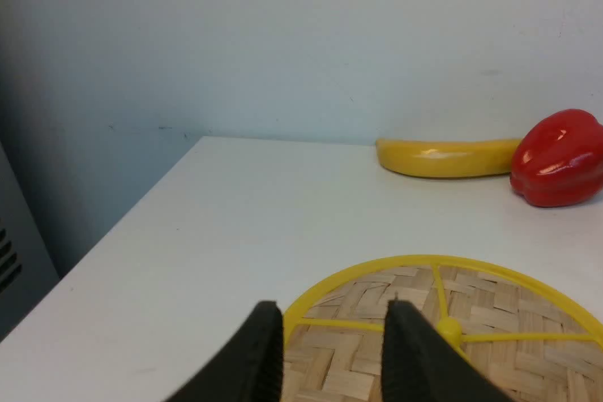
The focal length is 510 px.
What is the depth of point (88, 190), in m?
0.73
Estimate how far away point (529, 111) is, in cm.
53.0
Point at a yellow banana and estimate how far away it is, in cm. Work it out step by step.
Location: (420, 159)
Edges: (448, 142), (448, 177)
Size in the image = 177 - 142 = 35 px
Real size: about 3.4 cm
Distance = focal length * real size / size in the image = 510 * 3.4 / 35 = 49.5 cm
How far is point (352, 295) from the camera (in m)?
0.36
